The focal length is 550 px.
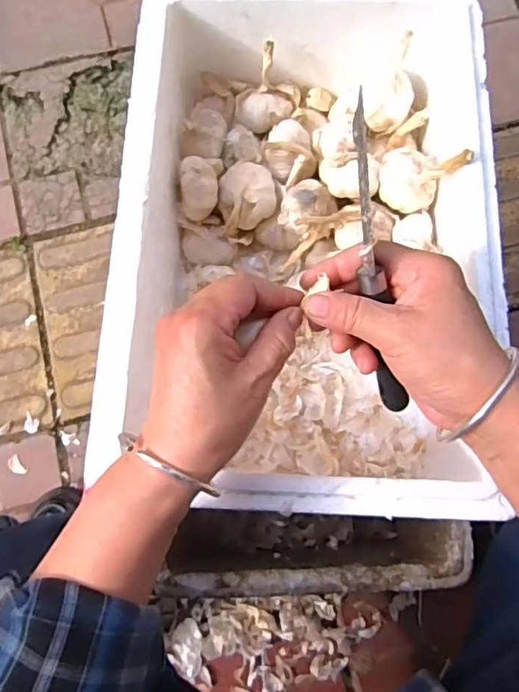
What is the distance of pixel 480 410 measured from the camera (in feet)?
0.90

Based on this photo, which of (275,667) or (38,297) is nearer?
(275,667)

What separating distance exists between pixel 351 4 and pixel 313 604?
697 millimetres

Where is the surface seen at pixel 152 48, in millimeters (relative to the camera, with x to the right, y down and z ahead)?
(-89, -249, 463)

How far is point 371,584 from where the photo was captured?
51.5 centimetres

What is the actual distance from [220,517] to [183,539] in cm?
5.7

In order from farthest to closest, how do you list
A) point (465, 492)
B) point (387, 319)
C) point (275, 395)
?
point (275, 395) → point (465, 492) → point (387, 319)

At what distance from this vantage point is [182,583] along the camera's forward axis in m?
0.52

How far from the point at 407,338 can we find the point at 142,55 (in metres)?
0.35

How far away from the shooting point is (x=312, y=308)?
0.998 feet

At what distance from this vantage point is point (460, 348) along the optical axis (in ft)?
0.90

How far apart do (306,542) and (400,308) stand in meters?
0.46

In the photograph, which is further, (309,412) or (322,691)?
(322,691)

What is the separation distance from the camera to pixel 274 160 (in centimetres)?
52.6

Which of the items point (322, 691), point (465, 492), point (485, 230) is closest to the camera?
point (465, 492)

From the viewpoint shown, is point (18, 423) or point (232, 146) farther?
point (18, 423)

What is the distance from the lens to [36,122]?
92.0 cm

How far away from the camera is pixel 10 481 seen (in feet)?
2.60

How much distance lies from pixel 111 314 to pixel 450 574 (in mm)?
385

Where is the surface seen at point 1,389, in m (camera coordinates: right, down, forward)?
(-0.383, 0.065, 0.826)

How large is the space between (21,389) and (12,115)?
462 mm

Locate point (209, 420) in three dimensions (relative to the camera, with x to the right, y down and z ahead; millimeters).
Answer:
(-25, 37, 274)

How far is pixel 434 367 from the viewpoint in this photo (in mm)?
276
